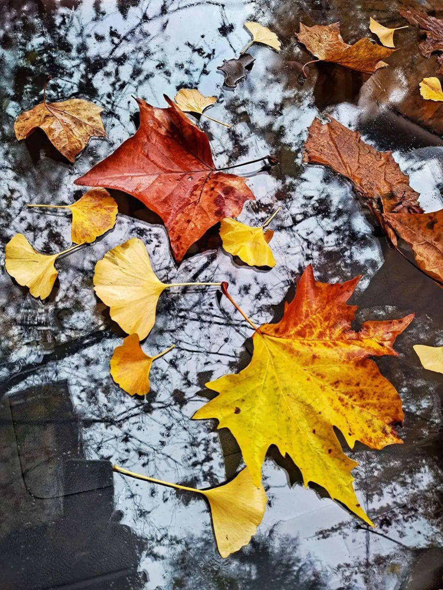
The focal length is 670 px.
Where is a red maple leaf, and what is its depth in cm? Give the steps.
Pixel: (172, 175)
Opposite edges: (129, 139), (234, 216)
Span in the image = sqrt((234 - 129)^2 + (216 - 139)^2) = 130 px
Physical span: about 8.8 cm
Distance from the camera = focal length * physical span / span in the image = 670 * 8.8 / 130 = 45.4 cm
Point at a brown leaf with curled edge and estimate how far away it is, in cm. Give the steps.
Pixel: (361, 169)
Opposite edges: (310, 126), (421, 212)
Span in the image = sqrt((421 - 310)^2 + (212 - 126)^2) = 140 px
Physical span: about 10.3 cm
Distance from the camera = focal length * physical span / span in the image = 670 * 10.3 / 140 = 49.3 cm
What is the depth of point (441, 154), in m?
0.510
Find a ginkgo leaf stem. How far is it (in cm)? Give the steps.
Pixel: (154, 480)
Opposite edges: (112, 468), (203, 493)
Span in the image = sqrt((203 - 112)^2 + (493 - 468)^2) = 94 px
Physical span: about 6.1 cm
Distance from the camera = focal length * physical span / span in the image = 670 * 6.1 / 94 = 43.5 cm
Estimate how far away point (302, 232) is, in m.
0.480
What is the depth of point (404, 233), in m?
0.479
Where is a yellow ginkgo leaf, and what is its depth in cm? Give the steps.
Pixel: (226, 509)
Opposite edges: (115, 465), (260, 521)
Span in the image = sqrt((260 - 115)^2 + (521 - 465)^2) = 155 px
Physical span: about 9.8 cm
Distance from the camera = focal length * physical span / span in the image = 670 * 9.8 / 155 = 42.4 cm
